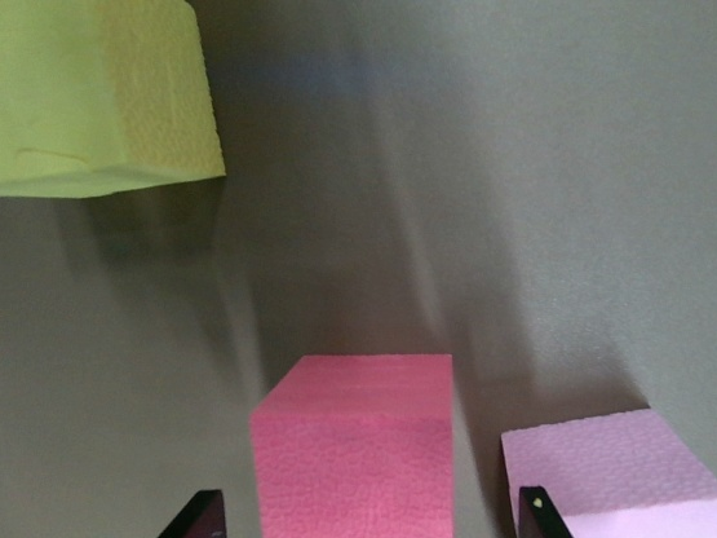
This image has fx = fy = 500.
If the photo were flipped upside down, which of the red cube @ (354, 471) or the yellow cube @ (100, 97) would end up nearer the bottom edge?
the yellow cube
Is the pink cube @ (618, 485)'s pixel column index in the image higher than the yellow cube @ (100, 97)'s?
yes
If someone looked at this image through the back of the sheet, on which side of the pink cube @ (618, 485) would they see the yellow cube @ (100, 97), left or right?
right
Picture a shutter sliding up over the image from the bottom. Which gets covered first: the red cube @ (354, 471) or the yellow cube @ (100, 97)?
the red cube
